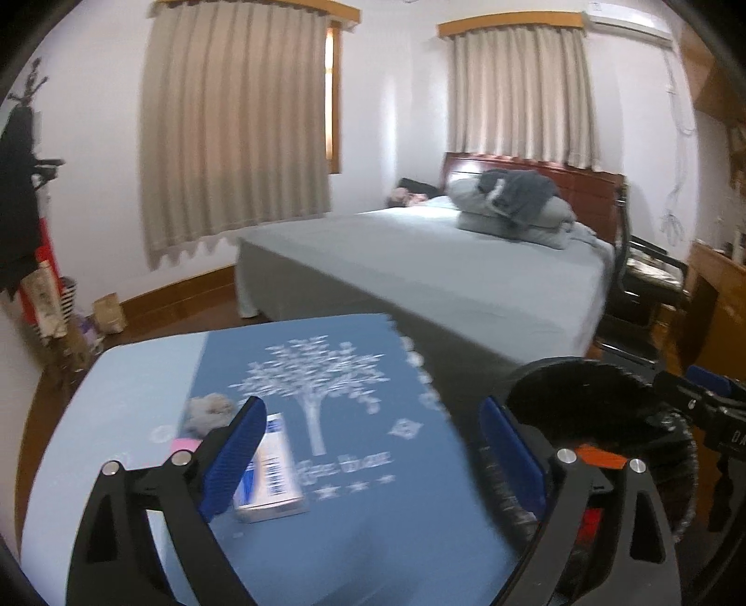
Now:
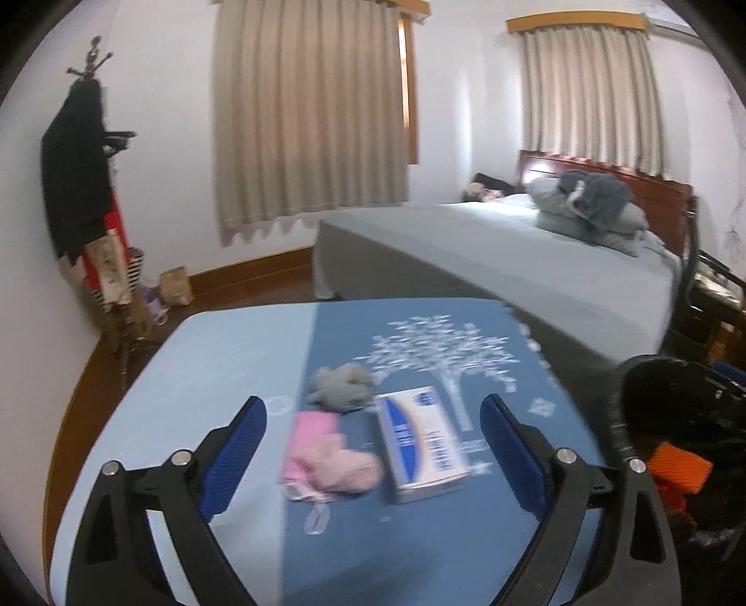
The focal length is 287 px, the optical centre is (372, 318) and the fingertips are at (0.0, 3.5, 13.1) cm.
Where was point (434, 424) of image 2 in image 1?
[274, 451]
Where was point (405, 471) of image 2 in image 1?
[244, 494]
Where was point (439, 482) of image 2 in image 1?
[272, 505]
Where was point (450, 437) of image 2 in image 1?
[286, 464]
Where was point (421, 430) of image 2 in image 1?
[262, 456]
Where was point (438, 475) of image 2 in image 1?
[269, 499]
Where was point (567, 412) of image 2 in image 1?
[439, 431]
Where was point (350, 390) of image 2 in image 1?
[209, 419]
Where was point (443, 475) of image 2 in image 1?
[275, 499]
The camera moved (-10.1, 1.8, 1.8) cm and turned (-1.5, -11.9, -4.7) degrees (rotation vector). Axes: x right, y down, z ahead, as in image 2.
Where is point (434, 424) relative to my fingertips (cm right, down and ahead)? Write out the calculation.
In image 1: (274, 451)
Lens distortion: too large to triangulate
Depth ≈ 22.7 cm
Right of the camera ≈ 5.2 cm
Down from the camera ≈ 9.0 cm
Offset = (right, down, depth) − fingertips = (5.2, 9.0, 22.7) − (0.0, 3.5, 13.1) = (5.2, 5.5, 9.6) cm
Is that point where the fingertips would close? no
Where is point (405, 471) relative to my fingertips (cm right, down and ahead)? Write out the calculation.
In image 1: (244, 494)
Lens distortion: too large to triangulate
Depth ≈ 19.0 cm
Right of the camera ≈ 2.5 cm
Down from the camera ≈ 11.3 cm
Offset = (right, down, depth) − fingertips = (2.5, 11.3, 19.0) − (0.0, 3.5, 13.1) = (2.5, 7.8, 5.9) cm
Is that point where the fingertips would close? no
